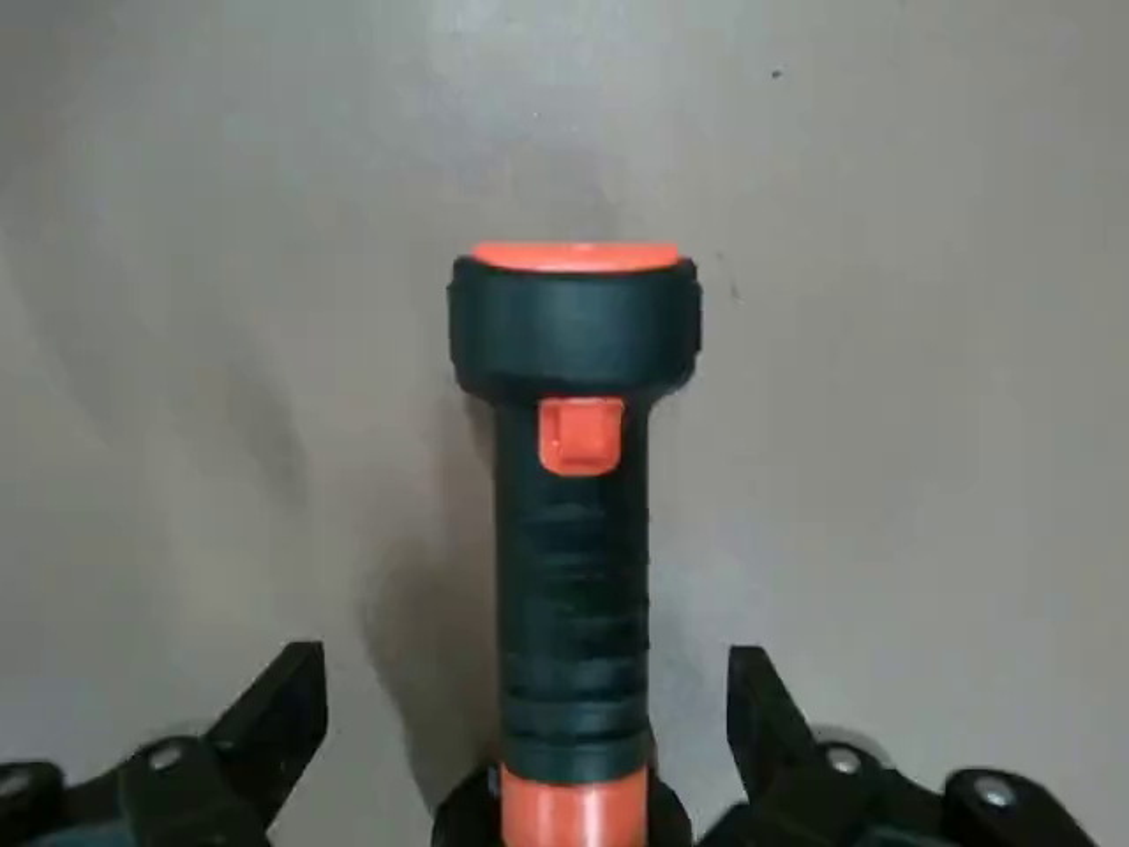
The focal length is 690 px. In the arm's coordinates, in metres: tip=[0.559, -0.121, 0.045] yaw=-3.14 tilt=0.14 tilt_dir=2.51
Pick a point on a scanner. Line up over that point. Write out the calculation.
Scanner: pixel (575, 618)
Spot straight below the gripper: (531, 655)
Offset right in the image ≈ 0.008 m
Offset up in the image ≈ 0.019 m
Image right, in the arm's axes = (cos(yaw), sin(yaw)) = (cos(-3.14), sin(-3.14)) = (-1.000, -0.002)
Image up, in the arm's axes = (-sin(yaw), cos(yaw)) = (0.002, -1.000)
Move = offset right * image right + offset up * image up = 0.008 * (-1.000, -0.002) + 0.019 * (0.002, -1.000) = (-0.008, -0.019) m
Target = tip + move = (0.559, -0.121) + (-0.008, -0.019) = (0.551, -0.140) m
Distance to move = sqrt((-0.008)^2 + (-0.019)^2) = 0.021 m
Lined up already (within 0.02 m)? 0.021 >= 0.02, so no
